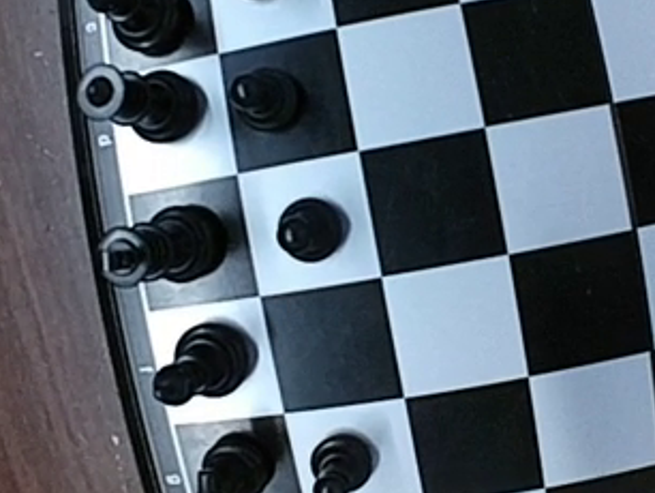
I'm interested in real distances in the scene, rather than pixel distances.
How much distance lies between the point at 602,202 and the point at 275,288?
0.276ft

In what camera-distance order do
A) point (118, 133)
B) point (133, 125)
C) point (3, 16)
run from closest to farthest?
1. point (133, 125)
2. point (118, 133)
3. point (3, 16)

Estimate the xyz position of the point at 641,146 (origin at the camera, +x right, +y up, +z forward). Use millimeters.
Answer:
(77, 23, 165)

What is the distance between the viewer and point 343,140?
0.18 metres

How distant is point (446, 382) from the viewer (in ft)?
0.59

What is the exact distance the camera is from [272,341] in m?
0.19

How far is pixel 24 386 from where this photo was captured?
22.0cm

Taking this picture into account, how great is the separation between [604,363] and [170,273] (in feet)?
0.36

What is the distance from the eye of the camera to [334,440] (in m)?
0.18

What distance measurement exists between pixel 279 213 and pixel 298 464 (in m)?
0.07

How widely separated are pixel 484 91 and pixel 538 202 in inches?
1.19

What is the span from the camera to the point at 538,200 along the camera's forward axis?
171 mm

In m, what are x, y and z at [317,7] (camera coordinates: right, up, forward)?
(-0.003, 0.060, 0.176)

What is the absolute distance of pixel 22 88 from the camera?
21.1cm

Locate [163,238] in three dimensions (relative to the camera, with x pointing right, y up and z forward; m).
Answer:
(-0.037, 0.001, 0.161)

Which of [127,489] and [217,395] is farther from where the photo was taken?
[127,489]

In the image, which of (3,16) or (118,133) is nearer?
(118,133)

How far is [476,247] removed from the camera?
0.17 metres

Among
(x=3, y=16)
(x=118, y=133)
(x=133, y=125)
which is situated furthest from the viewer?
(x=3, y=16)

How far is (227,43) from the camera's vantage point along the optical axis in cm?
18.1

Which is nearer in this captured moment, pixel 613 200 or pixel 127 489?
pixel 613 200

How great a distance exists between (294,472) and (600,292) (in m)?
0.09

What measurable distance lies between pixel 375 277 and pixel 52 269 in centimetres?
10.2
